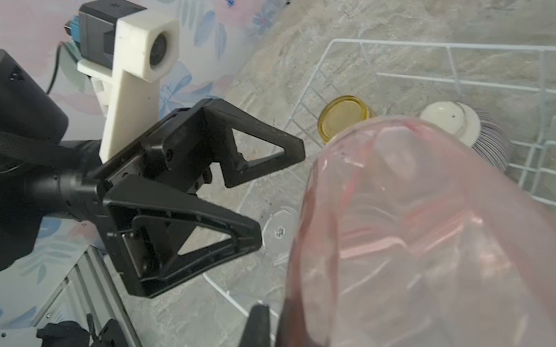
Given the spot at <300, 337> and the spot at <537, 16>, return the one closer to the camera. spot at <300, 337>
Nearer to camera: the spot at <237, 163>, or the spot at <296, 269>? spot at <296, 269>
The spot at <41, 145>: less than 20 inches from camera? Yes
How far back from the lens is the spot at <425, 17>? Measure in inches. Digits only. 22.2
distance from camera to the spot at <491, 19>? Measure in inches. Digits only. 19.4
